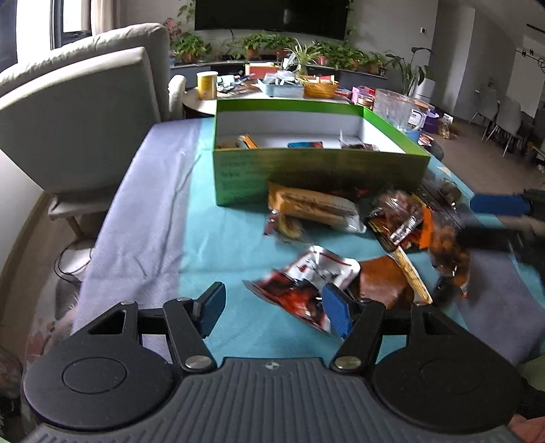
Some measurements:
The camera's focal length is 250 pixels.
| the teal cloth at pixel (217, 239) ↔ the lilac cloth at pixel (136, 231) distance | 9 cm. |
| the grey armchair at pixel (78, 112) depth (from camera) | 46 cm. |
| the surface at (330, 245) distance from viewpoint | 25 cm. |
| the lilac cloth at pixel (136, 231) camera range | 24 cm. |
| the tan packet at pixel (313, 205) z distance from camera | 26 cm. |
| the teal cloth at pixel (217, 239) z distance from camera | 25 cm. |
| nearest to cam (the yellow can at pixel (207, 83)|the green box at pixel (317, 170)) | The green box. |
